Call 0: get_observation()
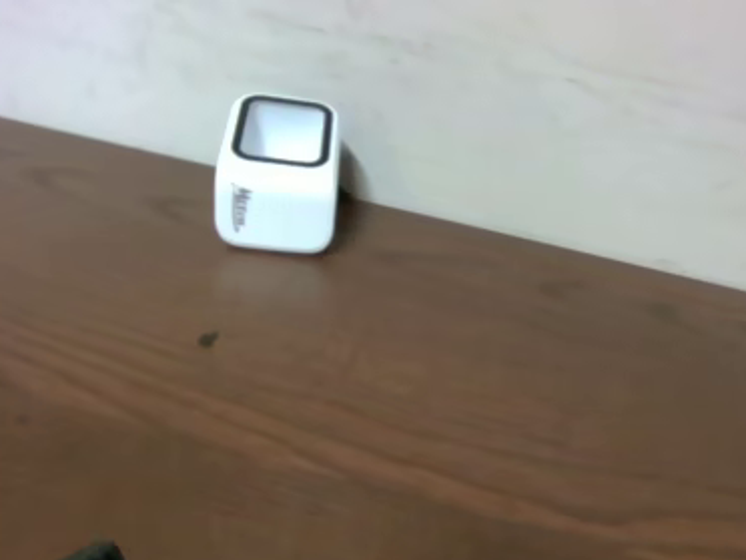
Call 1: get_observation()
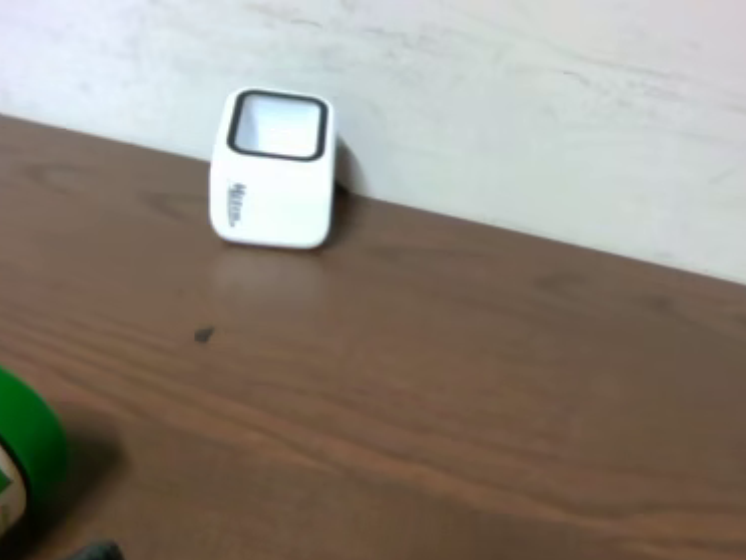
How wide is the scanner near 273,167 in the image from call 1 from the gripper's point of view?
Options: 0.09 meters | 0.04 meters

0.09 meters

